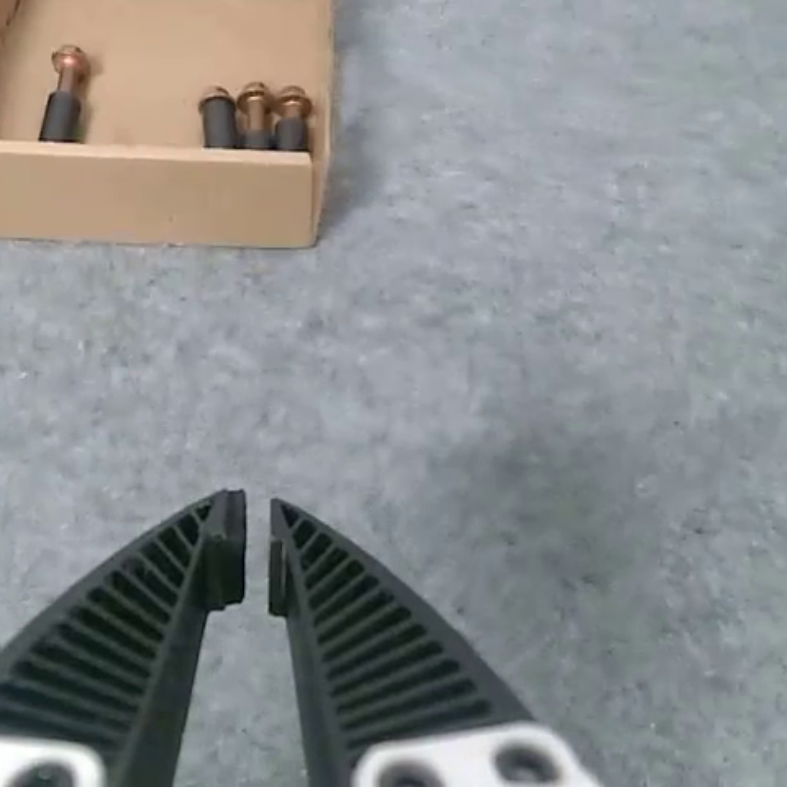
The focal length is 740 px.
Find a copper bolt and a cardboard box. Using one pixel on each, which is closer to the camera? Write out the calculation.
Copper bolt: pixel (69, 58), depth ≈ 41.0 cm
Cardboard box: pixel (143, 181), depth ≈ 33.0 cm
Comparison: 33.0 < 41.0
Closer: cardboard box
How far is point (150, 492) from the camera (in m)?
0.327
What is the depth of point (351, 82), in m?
0.418
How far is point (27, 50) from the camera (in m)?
0.421
